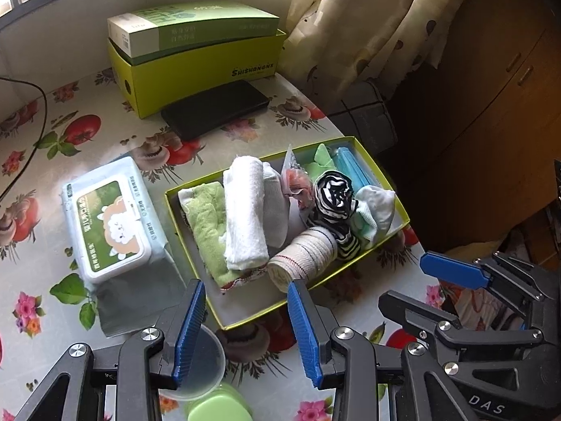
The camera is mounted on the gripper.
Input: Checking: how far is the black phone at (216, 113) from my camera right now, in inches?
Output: 13.6 in or so.
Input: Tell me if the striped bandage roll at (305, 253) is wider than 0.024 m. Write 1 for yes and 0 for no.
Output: 1
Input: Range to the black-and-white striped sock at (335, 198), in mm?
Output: The depth is 254 mm.
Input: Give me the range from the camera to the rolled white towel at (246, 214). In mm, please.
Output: 211 mm or so.
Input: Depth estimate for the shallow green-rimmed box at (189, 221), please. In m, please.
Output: The depth is 0.244 m.
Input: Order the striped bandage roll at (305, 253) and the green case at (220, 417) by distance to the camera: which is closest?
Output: That's the green case.
